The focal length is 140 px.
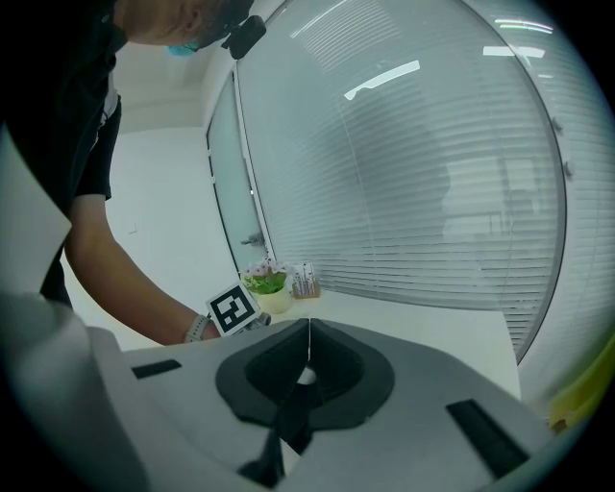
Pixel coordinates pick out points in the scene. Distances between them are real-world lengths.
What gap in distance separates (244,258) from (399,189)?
1.21 meters

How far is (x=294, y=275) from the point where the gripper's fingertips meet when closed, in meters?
0.48

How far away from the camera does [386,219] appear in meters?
0.37

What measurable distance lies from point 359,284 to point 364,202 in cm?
28.3

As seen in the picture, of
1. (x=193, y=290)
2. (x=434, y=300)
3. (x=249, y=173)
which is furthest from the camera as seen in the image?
(x=193, y=290)

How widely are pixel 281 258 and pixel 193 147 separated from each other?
5.448ft

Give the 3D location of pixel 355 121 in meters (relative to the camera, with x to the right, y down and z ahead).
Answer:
(0.133, -0.354, 0.333)

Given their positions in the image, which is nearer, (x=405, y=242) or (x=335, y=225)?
(x=405, y=242)

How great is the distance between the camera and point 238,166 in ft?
2.73

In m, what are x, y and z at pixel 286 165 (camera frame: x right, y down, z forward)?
(-0.091, -0.332, 0.563)

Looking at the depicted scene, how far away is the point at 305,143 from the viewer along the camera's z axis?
47.0cm

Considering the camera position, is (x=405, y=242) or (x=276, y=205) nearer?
(x=405, y=242)

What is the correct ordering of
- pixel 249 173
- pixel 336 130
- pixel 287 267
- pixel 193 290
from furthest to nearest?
pixel 193 290
pixel 249 173
pixel 287 267
pixel 336 130

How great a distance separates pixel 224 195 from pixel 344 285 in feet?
4.12

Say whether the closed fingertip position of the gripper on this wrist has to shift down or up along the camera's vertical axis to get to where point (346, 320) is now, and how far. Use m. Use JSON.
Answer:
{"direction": "down", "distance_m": 0.165}

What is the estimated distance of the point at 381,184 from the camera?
1.154 feet

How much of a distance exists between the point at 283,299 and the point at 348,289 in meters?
0.24

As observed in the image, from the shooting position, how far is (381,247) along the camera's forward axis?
1.332 feet

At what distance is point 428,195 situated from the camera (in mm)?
282

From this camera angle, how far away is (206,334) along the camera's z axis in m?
0.17

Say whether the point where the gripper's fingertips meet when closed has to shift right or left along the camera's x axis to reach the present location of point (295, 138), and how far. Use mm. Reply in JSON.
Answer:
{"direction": "left", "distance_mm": 44}

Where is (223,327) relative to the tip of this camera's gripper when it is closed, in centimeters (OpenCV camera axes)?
(-10.9, 5.9, 5.9)

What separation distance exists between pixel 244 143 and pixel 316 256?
75.3 cm

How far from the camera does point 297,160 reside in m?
0.52

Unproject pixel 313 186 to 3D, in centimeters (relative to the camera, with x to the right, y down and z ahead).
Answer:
(1.9, -21.0, 50.7)

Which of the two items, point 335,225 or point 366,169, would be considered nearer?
point 366,169

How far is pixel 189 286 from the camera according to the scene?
121.3cm
